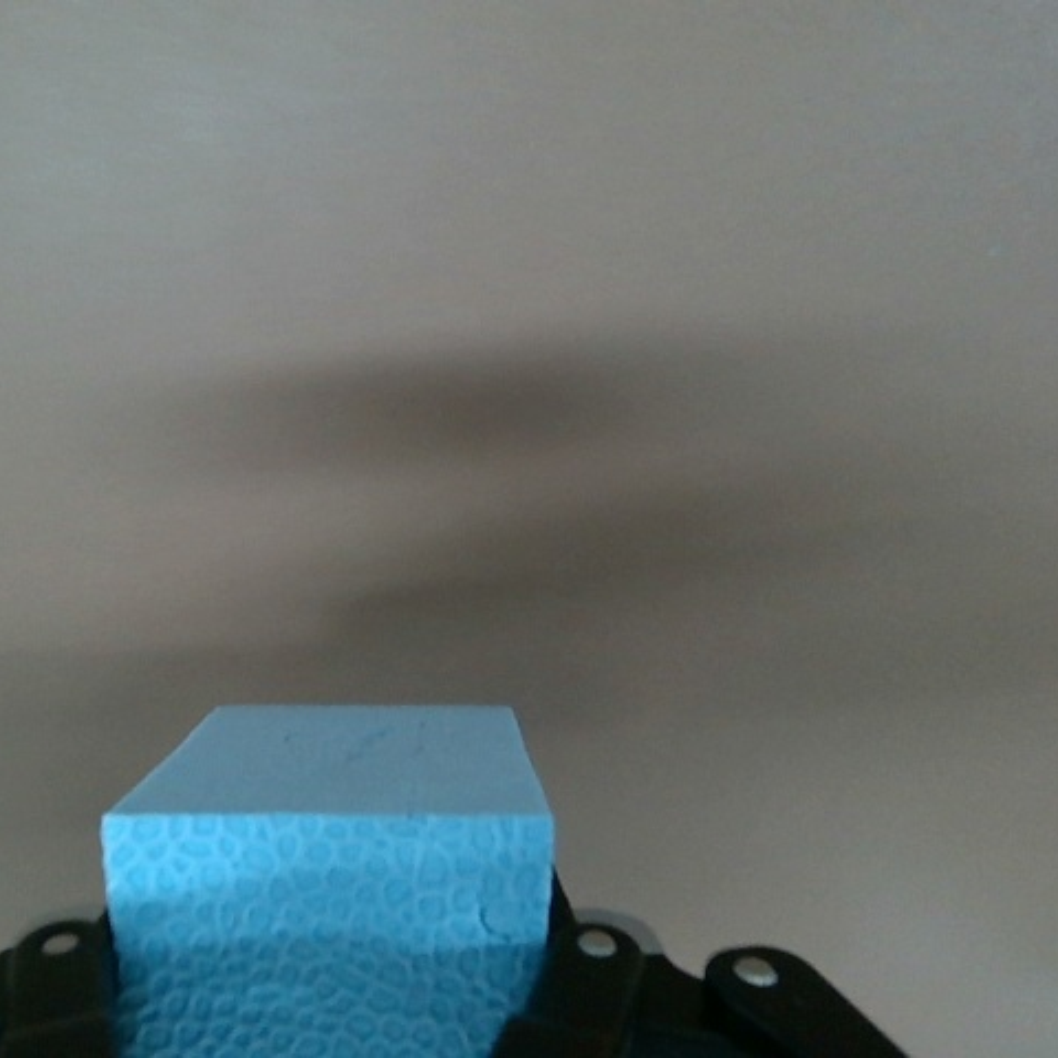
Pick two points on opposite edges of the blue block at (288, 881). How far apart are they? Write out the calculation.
Actual span ≈ 5.8 cm
Edge pixels: (106, 881), (549, 881)
Span in the image = 549 − 106 = 443 px
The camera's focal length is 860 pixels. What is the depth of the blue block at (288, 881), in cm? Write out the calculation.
Distance = focal length × actual span / span in the image = 860 × 5.8 / 443 = 11.3 cm
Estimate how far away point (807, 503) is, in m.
0.259
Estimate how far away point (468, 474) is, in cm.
25.1
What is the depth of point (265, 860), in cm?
11.1
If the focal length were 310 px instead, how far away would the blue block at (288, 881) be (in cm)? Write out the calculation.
Distance = focal length × actual span / span in the image = 310 × 5.8 / 443 = 4.1 cm
